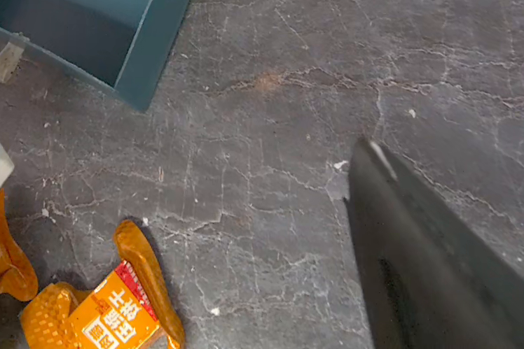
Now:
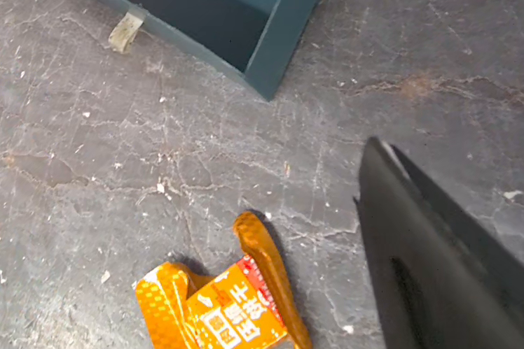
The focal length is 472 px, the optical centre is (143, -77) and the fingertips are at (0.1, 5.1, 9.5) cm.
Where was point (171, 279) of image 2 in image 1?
[56, 300]
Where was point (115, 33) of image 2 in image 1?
out of view
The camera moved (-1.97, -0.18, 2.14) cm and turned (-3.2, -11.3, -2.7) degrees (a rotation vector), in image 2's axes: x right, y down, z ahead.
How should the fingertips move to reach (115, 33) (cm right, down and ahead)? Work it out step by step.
Same point in image 1: out of view, so can't triangulate
Estimated depth ≈ 30.8 cm
Right of the camera ≈ -1.8 cm
Down from the camera ≈ 6.7 cm
Offset = (right, down, depth) - fingertips = (-1.8, 6.7, 30.8) - (0.1, 5.1, 9.5) = (-1.9, 1.6, 21.3) cm
Would closing now pinch that exact spot? no
